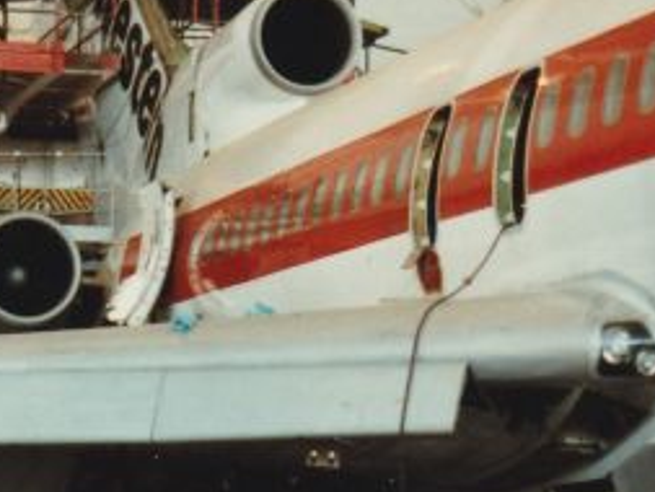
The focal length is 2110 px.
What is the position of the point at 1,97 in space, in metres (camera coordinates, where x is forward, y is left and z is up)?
(26.18, 4.06, 1.86)

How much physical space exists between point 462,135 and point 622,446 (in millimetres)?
2217

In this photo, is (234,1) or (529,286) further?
(234,1)

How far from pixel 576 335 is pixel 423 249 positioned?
2.29m

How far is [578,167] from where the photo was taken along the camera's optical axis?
1009 centimetres

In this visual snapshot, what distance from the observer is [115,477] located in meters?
12.4

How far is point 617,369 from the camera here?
939 cm

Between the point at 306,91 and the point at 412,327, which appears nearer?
the point at 412,327

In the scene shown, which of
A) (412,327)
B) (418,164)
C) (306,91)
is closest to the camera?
(412,327)

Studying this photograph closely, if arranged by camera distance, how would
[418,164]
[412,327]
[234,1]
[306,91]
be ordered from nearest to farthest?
[412,327] → [418,164] → [306,91] → [234,1]

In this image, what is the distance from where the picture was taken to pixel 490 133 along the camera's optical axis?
36.0 ft

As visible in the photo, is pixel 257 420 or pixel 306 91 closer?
pixel 257 420

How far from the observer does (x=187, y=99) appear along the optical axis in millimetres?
17060

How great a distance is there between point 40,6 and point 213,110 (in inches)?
500

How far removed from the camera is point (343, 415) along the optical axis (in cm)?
976

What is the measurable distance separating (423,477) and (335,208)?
2154 millimetres

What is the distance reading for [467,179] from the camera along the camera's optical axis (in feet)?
36.5

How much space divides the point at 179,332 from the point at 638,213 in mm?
2506

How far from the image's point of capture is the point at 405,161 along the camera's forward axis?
11.9 m

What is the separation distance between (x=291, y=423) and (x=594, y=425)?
1.40 m

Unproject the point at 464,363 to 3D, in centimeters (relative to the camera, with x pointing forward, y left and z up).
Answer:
(958, -61, -53)

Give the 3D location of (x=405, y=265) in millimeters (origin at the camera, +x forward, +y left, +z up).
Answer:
(11769, -427, -108)

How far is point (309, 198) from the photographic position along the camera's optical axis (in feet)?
43.7
